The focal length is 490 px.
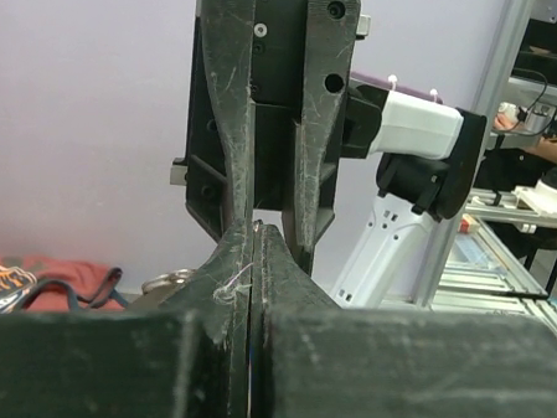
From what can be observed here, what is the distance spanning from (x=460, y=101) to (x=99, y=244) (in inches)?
25.77

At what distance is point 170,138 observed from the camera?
30.39 inches

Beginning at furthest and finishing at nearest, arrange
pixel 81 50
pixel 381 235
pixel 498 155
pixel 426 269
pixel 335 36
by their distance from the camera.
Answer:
1. pixel 498 155
2. pixel 426 269
3. pixel 81 50
4. pixel 381 235
5. pixel 335 36

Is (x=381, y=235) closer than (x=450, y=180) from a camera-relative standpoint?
No

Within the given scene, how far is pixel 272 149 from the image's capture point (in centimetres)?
22.1

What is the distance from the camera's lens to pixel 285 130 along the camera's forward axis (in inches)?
8.61

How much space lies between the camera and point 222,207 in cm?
20.7

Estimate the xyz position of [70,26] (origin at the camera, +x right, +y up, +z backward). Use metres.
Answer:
(-0.308, 0.269, -0.685)

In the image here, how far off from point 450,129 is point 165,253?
21.88 inches

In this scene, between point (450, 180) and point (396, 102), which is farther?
point (450, 180)

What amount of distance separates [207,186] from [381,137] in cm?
22.7

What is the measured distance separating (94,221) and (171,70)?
0.300 m

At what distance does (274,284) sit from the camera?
0.096 meters

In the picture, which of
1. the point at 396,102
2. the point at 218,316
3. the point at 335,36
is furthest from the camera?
the point at 396,102

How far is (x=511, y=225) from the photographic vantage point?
137.8 cm

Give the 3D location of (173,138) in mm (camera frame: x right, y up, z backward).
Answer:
(-170, 114, -772)

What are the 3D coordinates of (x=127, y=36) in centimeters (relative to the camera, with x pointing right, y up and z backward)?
(-22.5, 25.7, -69.7)

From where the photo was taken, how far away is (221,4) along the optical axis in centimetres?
19.1

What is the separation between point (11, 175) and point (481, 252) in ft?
3.249

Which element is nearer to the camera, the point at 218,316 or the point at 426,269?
the point at 218,316

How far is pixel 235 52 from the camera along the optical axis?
19.1 centimetres

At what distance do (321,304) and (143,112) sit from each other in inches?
28.38

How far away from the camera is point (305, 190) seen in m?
0.172
